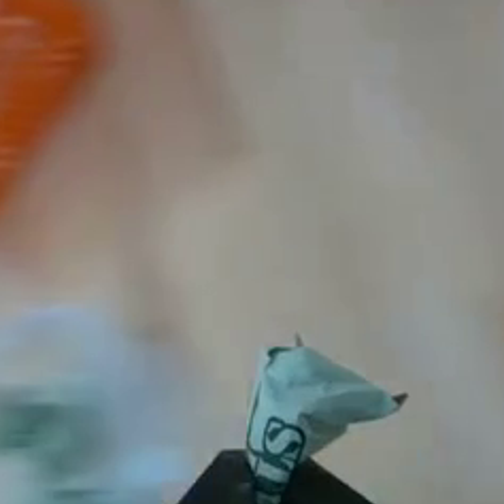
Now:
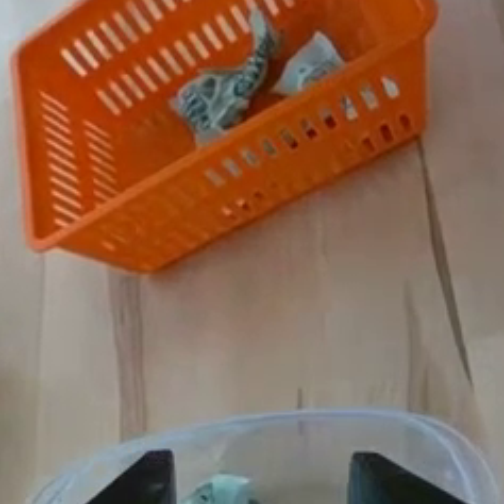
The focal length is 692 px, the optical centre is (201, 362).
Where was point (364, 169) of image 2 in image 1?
[70, 96]
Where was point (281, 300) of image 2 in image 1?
[40, 234]
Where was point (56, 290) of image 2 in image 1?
out of view
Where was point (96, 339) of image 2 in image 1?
out of view
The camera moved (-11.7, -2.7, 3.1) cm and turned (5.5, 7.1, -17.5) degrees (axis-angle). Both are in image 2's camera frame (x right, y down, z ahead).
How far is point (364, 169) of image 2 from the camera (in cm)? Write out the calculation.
Same point in image 1: (70, 96)
Lens distortion: small
With the camera's turn undone = (70, 96) rotated by (-5.5, -7.1, 17.5) degrees = (63, 124)
Parallax in x = 63 - 364 = -301 px
Pixels from centre = 63 - 201 = -138 px
Depth = (focal length * move right - pixels from centre * move ahead) / parallax = (692 * (-11.7) - (-138) * 3.1) / (-301) = (-8096.4 - (-427.8)) / (-301) = -7668.6 / (-301) = 25.5 cm
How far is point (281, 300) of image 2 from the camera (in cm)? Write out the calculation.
Same point in image 1: (40, 234)
Lens distortion: small
With the camera's turn undone = (40, 234) rotated by (-5.5, -7.1, 17.5) degrees = (-11, 242)
Parallax in x = -11 - 281 = -292 px
Pixels from centre = -11 - 201 = -212 px
Depth = (focal length * move right - pixels from centre * move ahead) / parallax = (692 * (-11.7) - (-212) * 3.1) / (-292) = (-8096.4 - (-657.2)) / (-292) = -7439.2 / (-292) = 25.5 cm
